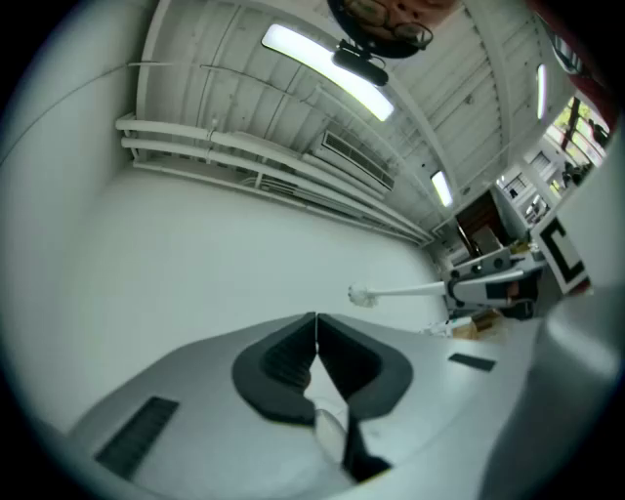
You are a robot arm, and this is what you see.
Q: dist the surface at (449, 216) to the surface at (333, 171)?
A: ~3.124 m
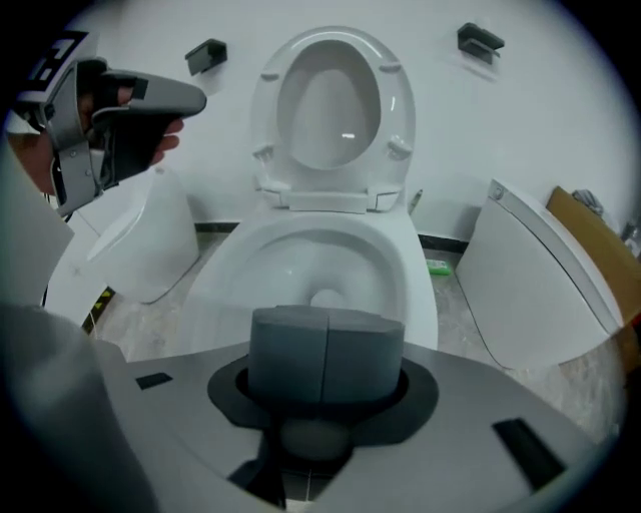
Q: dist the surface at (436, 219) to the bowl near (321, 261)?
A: ~0.701 m
